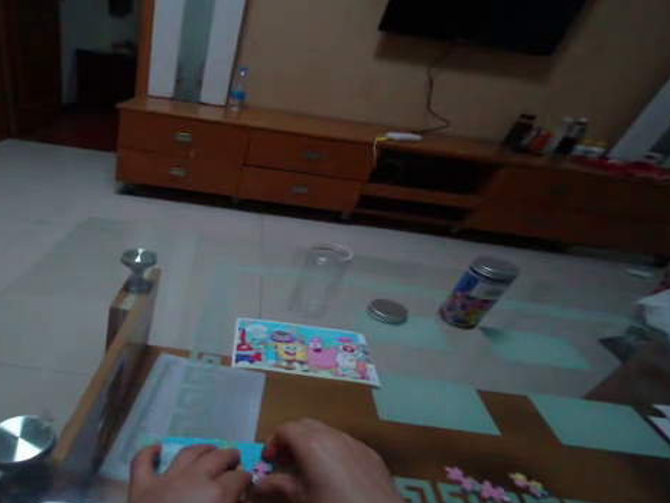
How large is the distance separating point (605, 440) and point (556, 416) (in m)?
0.044

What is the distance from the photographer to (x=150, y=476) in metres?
0.278

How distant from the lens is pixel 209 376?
805 mm

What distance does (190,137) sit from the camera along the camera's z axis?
1.574m

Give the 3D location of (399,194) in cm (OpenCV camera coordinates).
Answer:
(22.6, -29.2, 185.0)

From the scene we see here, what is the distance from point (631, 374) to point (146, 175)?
1.570 meters

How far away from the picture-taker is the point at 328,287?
56.5cm

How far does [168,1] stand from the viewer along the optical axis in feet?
5.126

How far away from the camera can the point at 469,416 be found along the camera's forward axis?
0.487 m

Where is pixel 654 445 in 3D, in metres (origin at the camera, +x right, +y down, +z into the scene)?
(0.310, 0.259, 0.534)

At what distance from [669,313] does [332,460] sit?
2.302ft

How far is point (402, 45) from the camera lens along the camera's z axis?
188.2 cm

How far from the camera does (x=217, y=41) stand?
1679 millimetres

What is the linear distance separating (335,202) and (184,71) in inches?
36.03

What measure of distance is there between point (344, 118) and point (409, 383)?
1.754m

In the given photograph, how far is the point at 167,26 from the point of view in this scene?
5.280 ft

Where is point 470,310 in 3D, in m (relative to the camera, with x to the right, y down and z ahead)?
(0.164, 0.101, 0.630)
